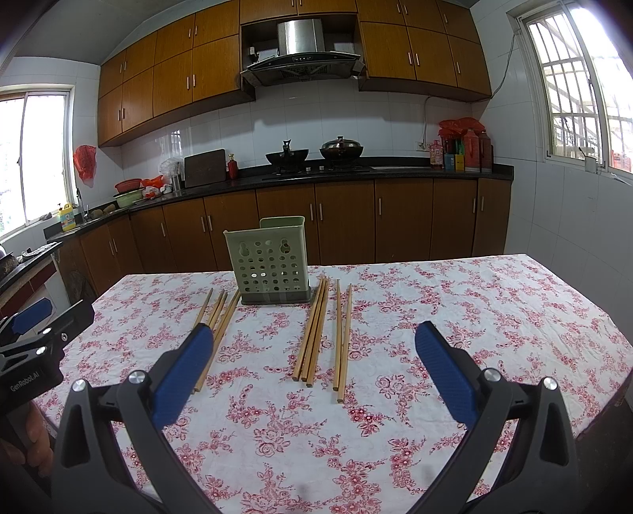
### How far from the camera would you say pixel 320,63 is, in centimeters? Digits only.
129.3

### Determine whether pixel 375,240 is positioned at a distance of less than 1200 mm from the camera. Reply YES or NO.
NO.

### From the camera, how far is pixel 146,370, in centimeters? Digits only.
26.7

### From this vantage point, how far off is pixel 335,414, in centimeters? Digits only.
21.8

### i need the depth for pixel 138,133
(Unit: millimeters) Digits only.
1676

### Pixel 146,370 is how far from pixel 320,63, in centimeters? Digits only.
185.8

